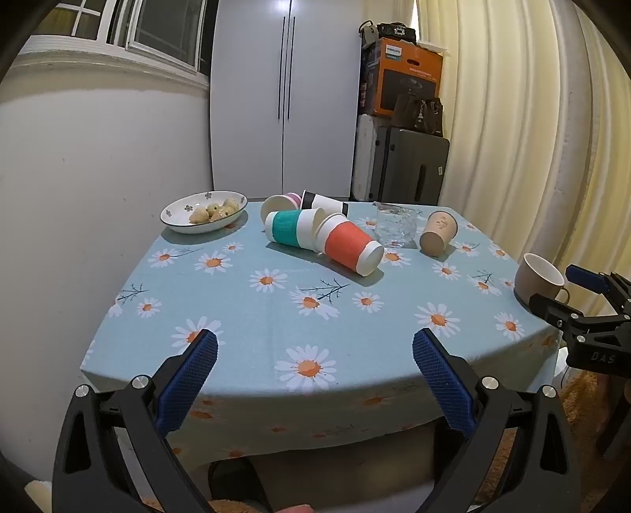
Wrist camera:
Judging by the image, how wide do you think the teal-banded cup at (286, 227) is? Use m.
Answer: about 0.059m
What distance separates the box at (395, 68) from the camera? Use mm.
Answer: about 1028mm
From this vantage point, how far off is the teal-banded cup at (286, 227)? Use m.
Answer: about 0.391m
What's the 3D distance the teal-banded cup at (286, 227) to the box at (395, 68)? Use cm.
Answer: about 135.8cm
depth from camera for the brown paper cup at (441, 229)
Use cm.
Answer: about 40.9cm
